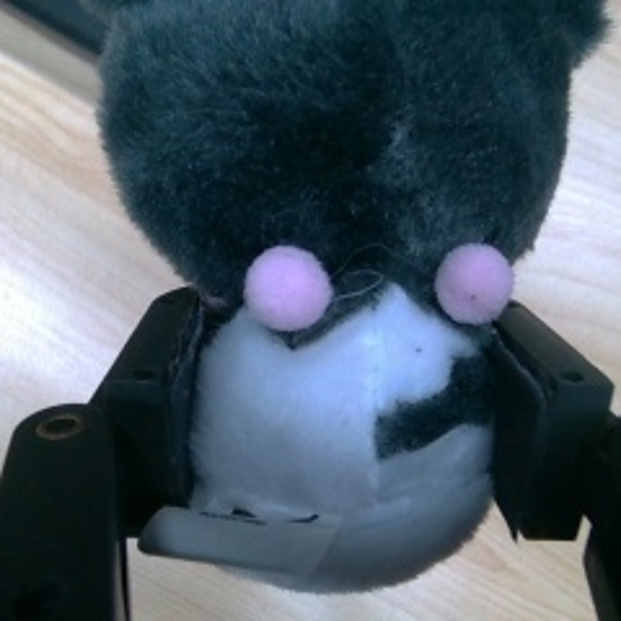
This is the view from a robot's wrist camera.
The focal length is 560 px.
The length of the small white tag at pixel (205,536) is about 1.0 in.
